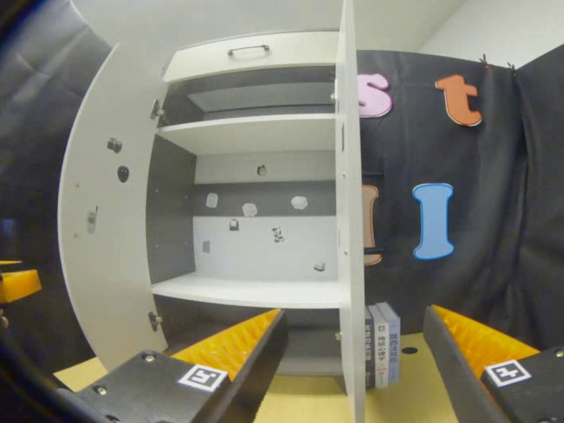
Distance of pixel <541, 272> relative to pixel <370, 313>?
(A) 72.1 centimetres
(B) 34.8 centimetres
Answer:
A
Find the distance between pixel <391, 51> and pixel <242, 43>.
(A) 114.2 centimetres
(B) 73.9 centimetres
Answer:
B
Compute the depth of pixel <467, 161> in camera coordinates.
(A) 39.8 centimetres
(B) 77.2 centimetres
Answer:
B
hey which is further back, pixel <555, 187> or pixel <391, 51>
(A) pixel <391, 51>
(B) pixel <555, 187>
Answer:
A
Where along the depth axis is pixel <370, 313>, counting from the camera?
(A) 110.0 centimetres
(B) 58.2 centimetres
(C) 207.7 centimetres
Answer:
B
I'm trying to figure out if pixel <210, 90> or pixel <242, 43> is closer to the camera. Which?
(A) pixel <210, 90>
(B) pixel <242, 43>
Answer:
B
